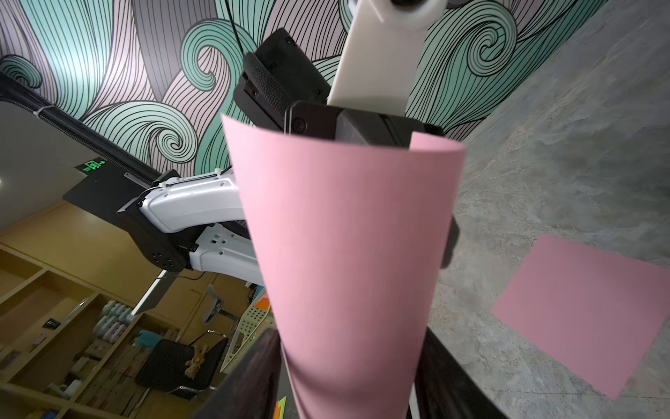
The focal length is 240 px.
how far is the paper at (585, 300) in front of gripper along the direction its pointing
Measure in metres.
0.112 m in the pointing direction.

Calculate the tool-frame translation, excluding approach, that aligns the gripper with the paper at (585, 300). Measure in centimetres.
Shift 24.5 cm to the right and 9.8 cm down.

